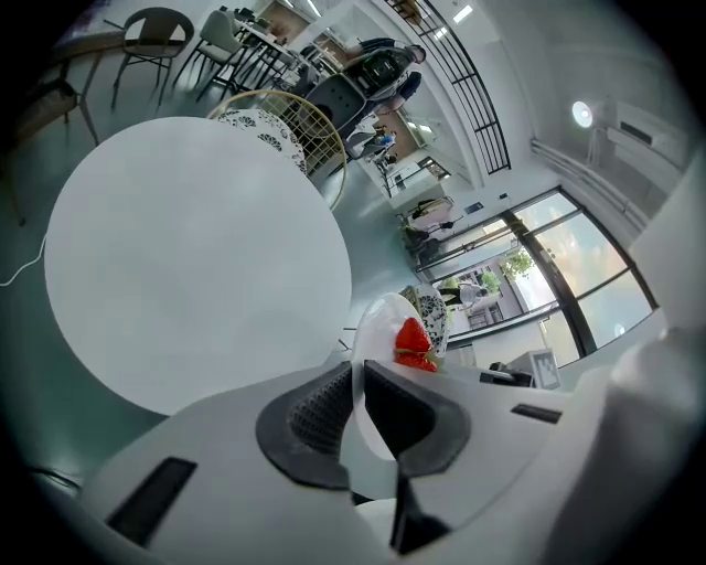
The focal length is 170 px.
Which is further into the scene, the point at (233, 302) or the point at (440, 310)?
The point at (440, 310).

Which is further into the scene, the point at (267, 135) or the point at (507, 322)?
The point at (507, 322).

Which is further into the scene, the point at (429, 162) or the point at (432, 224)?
The point at (429, 162).

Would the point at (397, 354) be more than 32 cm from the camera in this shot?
No.

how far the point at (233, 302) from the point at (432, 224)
Approximately 433.5 cm.

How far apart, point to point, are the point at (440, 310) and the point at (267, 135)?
Approximately 82.0 cm.

